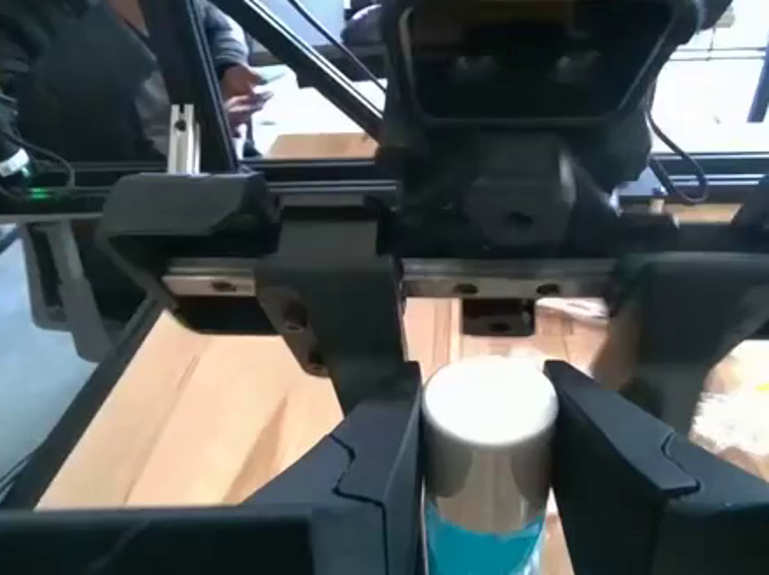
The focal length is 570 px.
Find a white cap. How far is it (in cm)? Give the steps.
Location: (490, 406)
Edge pixels: (490, 356), (490, 532)
Size in pixels = 532 - 356 = 176 px
Actual size ≈ 2.9 cm
Depth = focal length · actual size / size in pixels = 570 · 2.9 / 176 = 9.4 cm
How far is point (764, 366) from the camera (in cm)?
36.1
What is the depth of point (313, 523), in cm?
3.5
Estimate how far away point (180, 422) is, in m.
0.35
